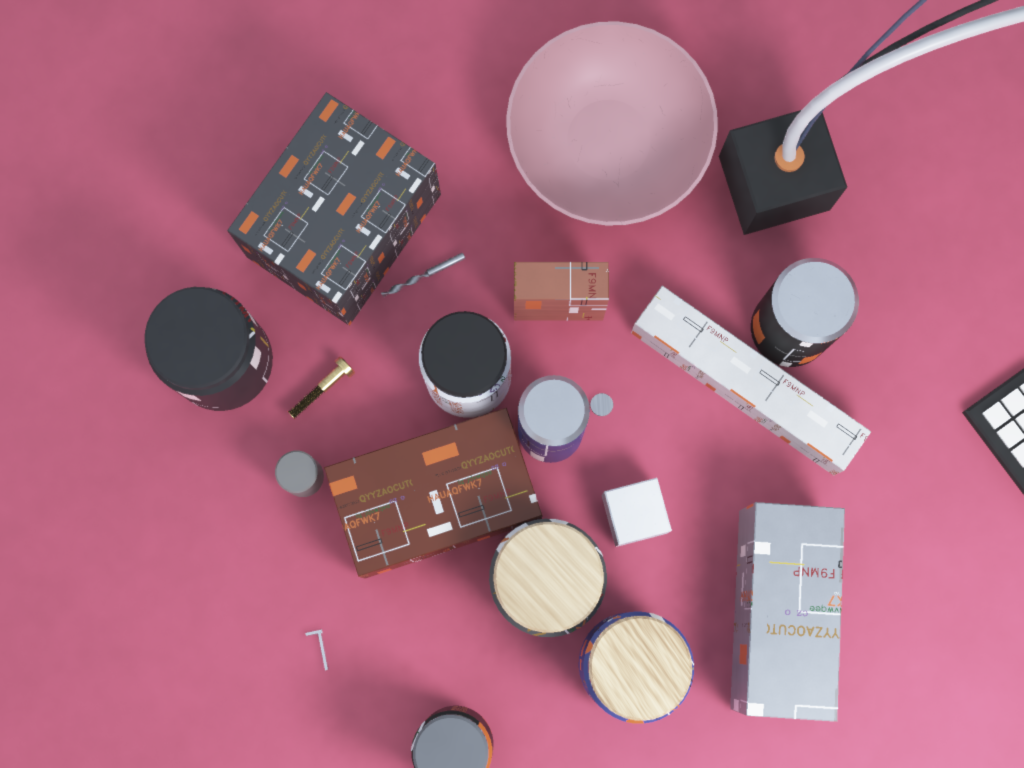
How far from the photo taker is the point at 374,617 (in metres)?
1.315

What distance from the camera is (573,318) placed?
1.340 meters

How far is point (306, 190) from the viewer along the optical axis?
4.163 feet

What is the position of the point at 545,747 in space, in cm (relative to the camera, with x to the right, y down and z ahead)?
(2.7, 29.0, 129.9)

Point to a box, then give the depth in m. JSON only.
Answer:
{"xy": [433, 493], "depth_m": 1.272}

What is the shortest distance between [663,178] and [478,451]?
0.924 feet

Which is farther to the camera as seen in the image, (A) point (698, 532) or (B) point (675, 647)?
(A) point (698, 532)

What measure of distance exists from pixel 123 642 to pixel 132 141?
0.418 meters

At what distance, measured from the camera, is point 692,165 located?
1.338 m

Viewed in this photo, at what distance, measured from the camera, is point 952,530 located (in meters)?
1.323

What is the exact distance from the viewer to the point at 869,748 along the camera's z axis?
1.298 m

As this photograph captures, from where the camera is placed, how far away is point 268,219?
1265 mm

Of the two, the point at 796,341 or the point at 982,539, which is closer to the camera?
the point at 796,341

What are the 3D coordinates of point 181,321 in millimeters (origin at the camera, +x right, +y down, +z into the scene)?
(-251, -47, 1234)

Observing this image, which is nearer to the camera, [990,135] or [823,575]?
[823,575]

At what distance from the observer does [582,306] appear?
1.289 metres

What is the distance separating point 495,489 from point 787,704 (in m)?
0.275

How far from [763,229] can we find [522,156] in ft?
0.691
